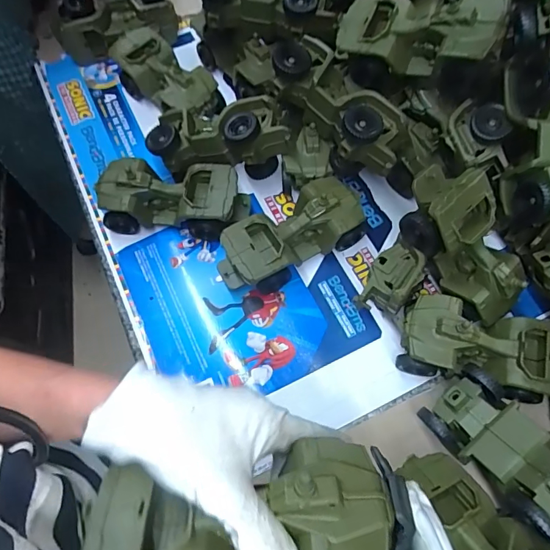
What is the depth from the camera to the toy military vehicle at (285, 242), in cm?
54.5
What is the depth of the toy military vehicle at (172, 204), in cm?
56.9
